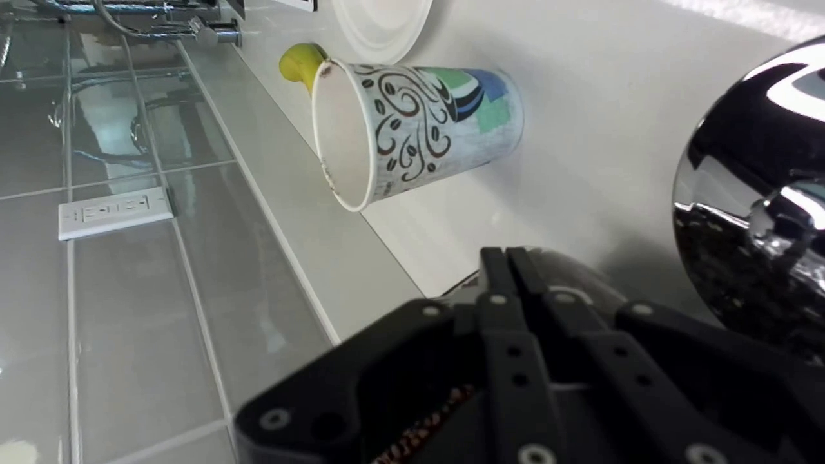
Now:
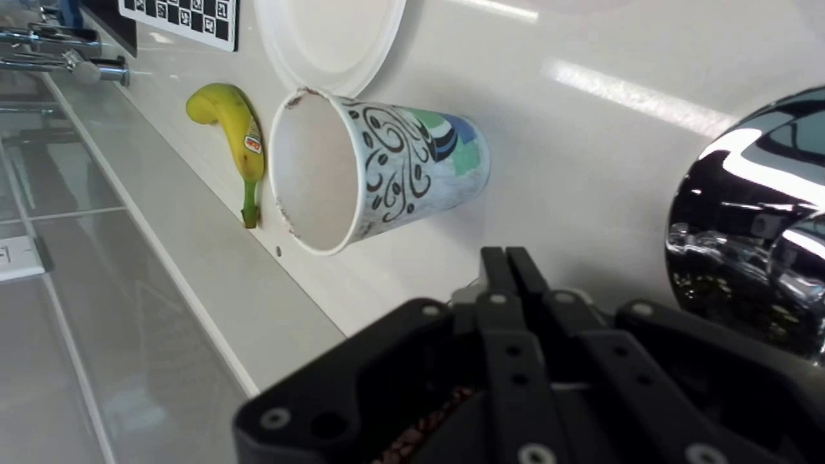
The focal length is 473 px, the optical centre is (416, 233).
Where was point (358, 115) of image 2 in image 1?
[373, 83]
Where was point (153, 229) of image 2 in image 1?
[256, 180]
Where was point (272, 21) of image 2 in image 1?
out of view
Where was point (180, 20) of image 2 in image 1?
out of view
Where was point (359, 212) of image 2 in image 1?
[373, 175]
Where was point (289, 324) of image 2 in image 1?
[362, 266]
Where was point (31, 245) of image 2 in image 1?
[163, 195]
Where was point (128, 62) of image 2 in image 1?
[239, 24]
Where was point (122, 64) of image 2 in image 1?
[235, 27]
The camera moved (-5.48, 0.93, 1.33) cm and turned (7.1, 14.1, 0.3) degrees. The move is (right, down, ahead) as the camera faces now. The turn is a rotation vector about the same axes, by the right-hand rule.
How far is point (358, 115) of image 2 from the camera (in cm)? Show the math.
Match in image 1: (373, 83)
Lens distortion: small
With the camera's turn undone = (373, 83) rotated by (-7.1, -14.1, -0.3) degrees = (253, 140)
Shift in x = 253 - 358 = -105 px
Pixels from centre = 253 - 416 = -163 px
Depth = (focal length * move right - pixels from centre * move ahead) / shift = (473 * (-5.48) - (-163) * 1.33) / (-105) = (-2592.04 - (-216.79)) / (-105) = -2375.25 / (-105) = 22.6 cm
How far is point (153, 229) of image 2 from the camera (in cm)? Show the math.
Match in image 1: (256, 180)
Lens distortion: small
With the camera's turn undone = (256, 180) rotated by (-7.1, -14.1, -0.3) degrees = (113, 237)
Shift in x = 113 - 153 = -40 px
Pixels from centre = 113 - 416 = -303 px
Depth = (focal length * move right - pixels from centre * move ahead) / shift = (473 * (-5.48) - (-303) * 1.33) / (-40) = (-2592.04 - (-402.99)) / (-40) = -2189.05 / (-40) = 54.7 cm
